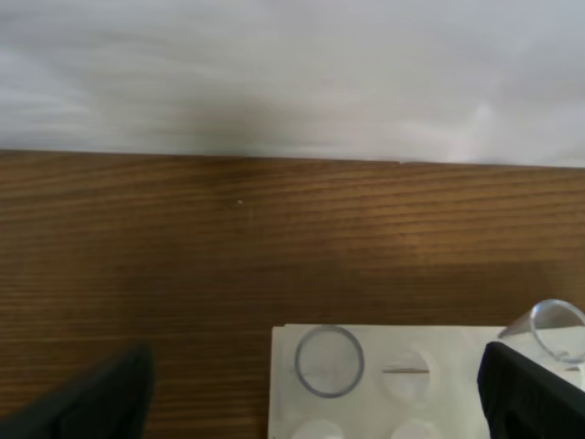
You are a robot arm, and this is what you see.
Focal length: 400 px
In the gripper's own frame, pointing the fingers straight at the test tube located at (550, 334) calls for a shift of 8.3 cm right and 2.3 cm down.
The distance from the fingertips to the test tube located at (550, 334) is 9.4 cm.
